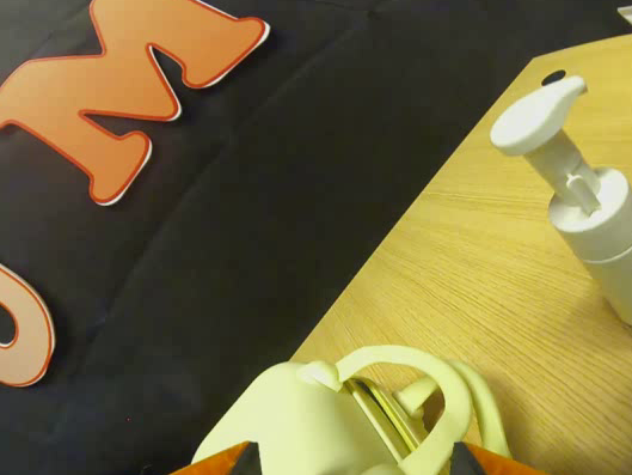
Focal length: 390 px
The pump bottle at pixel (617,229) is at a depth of 13.4cm.
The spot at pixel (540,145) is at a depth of 13.0cm.
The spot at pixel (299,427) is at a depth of 21.0cm.
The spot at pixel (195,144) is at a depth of 50.5cm.
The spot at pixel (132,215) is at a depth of 50.5cm.
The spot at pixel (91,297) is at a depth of 49.9cm.
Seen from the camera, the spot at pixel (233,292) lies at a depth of 58.1cm.
